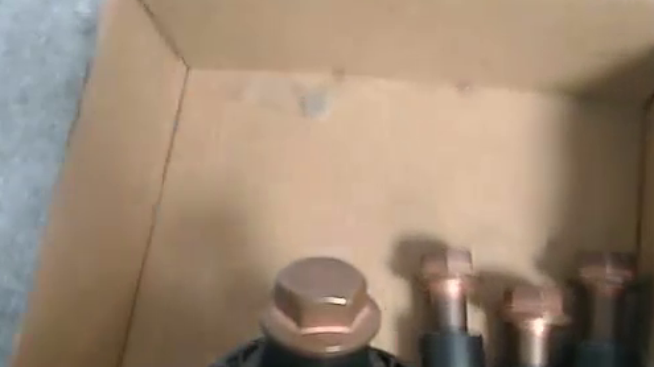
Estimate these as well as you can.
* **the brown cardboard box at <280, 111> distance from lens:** 8 in
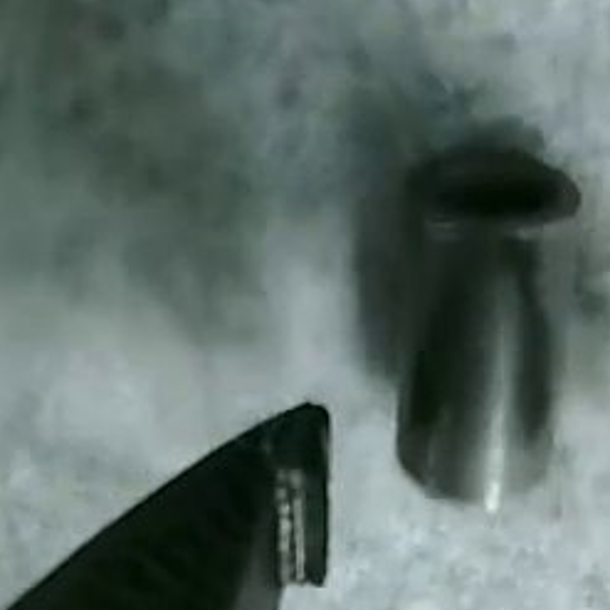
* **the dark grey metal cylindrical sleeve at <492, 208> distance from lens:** 4 in
